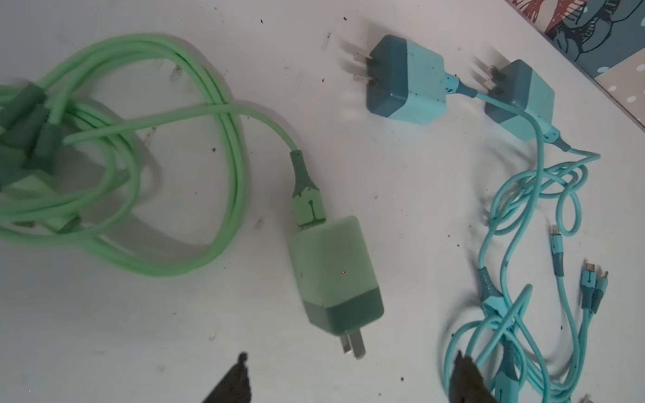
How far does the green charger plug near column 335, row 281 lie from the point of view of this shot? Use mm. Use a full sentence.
From where the picture was taken, the green charger plug near column 335, row 281 is about 132 millimetres away.
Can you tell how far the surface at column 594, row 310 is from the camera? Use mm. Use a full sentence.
The z-distance from the camera to the surface at column 594, row 310 is 242 millimetres.
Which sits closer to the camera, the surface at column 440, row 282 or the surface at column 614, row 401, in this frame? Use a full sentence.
Checking the surface at column 440, row 282 against the surface at column 614, row 401, the one with less depth is the surface at column 440, row 282.
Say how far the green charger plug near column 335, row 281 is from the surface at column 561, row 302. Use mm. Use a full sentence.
The distance separating the green charger plug near column 335, row 281 and the surface at column 561, row 302 is roughly 216 millimetres.
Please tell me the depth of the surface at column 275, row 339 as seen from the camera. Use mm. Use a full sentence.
The distance from the camera to the surface at column 275, row 339 is 159 millimetres.
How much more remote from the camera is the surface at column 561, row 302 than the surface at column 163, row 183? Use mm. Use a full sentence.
The surface at column 561, row 302 sits deeper in the scene than the surface at column 163, row 183, by 82 millimetres.
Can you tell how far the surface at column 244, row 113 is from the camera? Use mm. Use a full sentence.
Measured from the camera, the surface at column 244, row 113 is 165 millimetres away.
